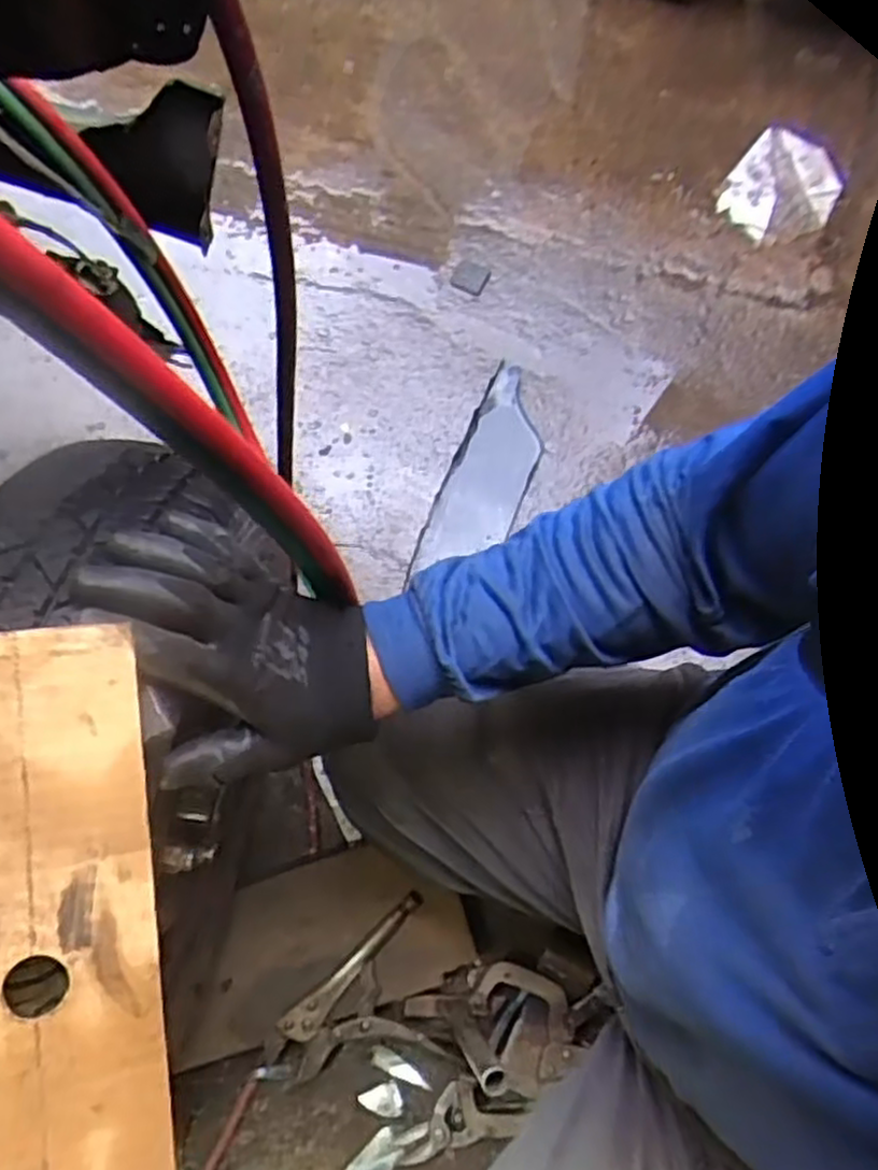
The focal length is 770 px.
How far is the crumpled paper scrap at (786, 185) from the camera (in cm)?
133.2
